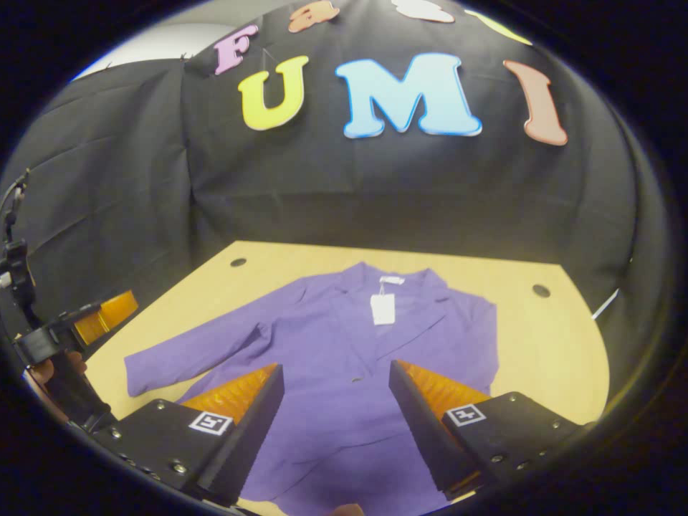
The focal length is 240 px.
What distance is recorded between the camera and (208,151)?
0.701m

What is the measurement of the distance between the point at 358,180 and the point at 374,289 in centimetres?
33.0

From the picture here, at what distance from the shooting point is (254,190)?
0.717 metres

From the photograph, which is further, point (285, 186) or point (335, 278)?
point (285, 186)

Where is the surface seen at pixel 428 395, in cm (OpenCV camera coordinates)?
(4.5, 7.9, 9.2)

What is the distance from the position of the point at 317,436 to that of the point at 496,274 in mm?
538

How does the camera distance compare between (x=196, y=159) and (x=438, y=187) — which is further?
(x=196, y=159)

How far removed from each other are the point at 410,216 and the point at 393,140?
0.228 metres

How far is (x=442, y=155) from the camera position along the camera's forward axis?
1.554 feet

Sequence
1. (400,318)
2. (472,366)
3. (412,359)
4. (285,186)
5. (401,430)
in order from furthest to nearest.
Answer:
(285,186)
(400,318)
(412,359)
(472,366)
(401,430)

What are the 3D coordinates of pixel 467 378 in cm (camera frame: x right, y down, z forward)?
(16.5, 17.6, 23.0)

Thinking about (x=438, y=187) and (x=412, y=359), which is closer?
(x=412, y=359)

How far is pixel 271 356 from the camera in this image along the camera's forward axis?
317 mm

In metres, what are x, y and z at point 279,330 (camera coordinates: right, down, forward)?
(-0.109, 0.141, 0.367)

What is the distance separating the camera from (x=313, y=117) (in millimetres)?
528

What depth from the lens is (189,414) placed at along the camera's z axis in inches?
2.18

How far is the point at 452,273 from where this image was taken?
1.675 feet

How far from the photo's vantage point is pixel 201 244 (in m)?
0.964

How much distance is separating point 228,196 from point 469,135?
0.825m

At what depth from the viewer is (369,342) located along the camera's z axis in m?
0.342

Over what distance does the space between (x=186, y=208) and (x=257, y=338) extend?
94.1 centimetres

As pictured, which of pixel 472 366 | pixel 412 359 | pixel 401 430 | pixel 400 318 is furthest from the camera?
pixel 400 318

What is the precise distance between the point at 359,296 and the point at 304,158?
0.463 meters
